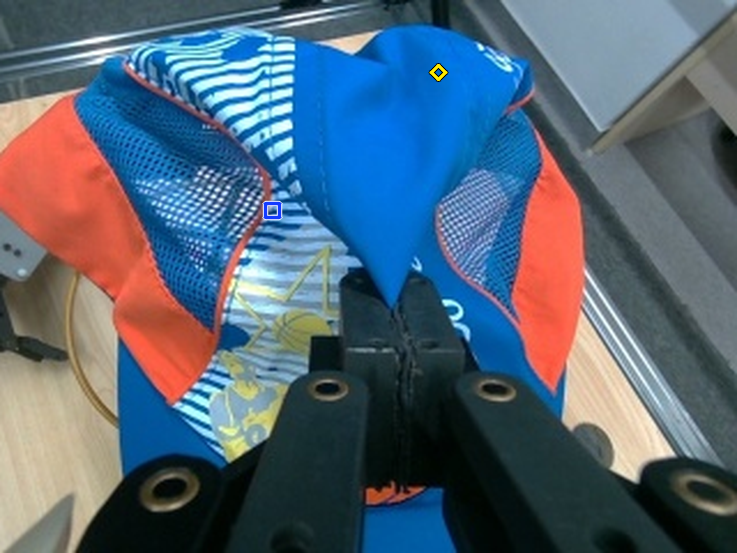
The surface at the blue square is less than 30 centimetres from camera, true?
Yep
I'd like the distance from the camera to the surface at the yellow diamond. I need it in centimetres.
Its depth is about 12.1 centimetres.
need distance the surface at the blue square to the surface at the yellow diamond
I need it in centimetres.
Around 5.2 centimetres, point to point.
